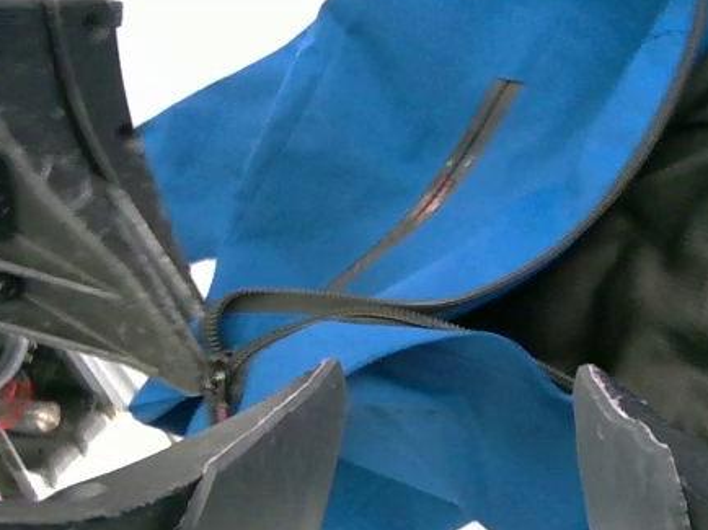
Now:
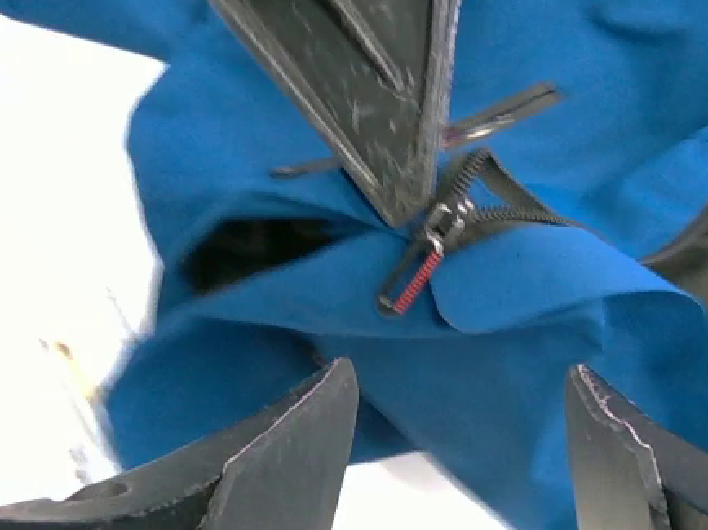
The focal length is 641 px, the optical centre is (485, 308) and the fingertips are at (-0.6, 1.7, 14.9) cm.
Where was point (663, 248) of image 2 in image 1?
[593, 210]
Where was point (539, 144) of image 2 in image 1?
[522, 142]
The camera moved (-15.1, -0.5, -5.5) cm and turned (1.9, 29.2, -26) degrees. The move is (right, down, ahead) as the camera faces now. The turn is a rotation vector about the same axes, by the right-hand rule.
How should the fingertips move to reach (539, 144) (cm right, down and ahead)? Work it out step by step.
In image 1: (522, 142)
Lens distortion: small
Without the rotation = (522, 142) rotated by (-1.9, -29.2, 26) degrees = (262, 110)
Shift in x = 262 - 539 = -277 px
Pixels from centre = 262 - 485 = -223 px
Depth = (focal length · move right - pixels from centre · move ahead) / shift = (641 · (-15.1) - (-223) · (-5.5)) / (-277) = (-9679.1 - 1226.5) / (-277) = -10905.6 / (-277) = 39.4 cm
Right of the camera = (x - centre x) · depth / focal length = (539 - 485) · 39.4 / 641 = 3.3 cm
Down from the camera = (y - centre y) · depth / focal length = (144 - 308) · 39.4 / 641 = -10.1 cm
From the fingertips = (right, down, depth) - fingertips = (3.3, -10.1, 39.4) - (-0.6, 1.7, 14.9) = (3.9, -11.8, 24.5) cm
Would closing now pinch that exact spot? no
